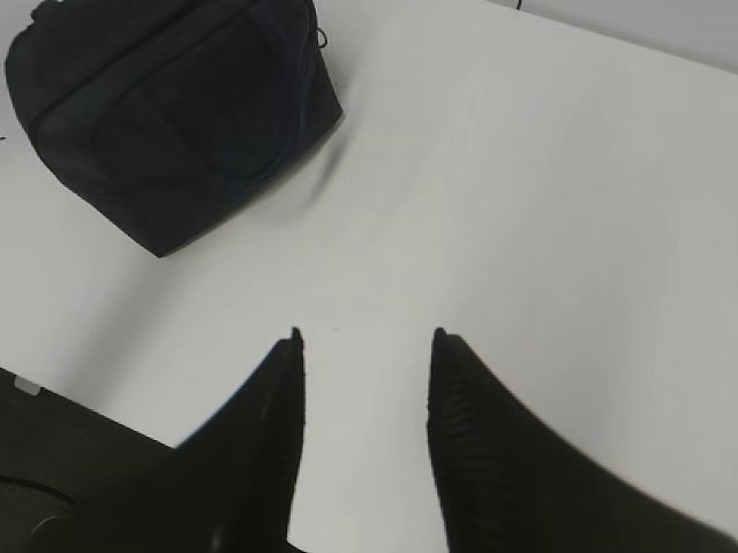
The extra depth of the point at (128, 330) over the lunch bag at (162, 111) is 9.2 centimeters.
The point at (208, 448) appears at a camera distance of 7.8 centimeters.
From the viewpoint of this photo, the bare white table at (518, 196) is 55.2 centimeters away.
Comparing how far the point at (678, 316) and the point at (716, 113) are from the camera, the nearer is the point at (678, 316).
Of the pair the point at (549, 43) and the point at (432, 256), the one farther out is the point at (549, 43).
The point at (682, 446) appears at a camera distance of 45.4 centimeters.
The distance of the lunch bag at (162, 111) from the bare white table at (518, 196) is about 33.0 centimeters.
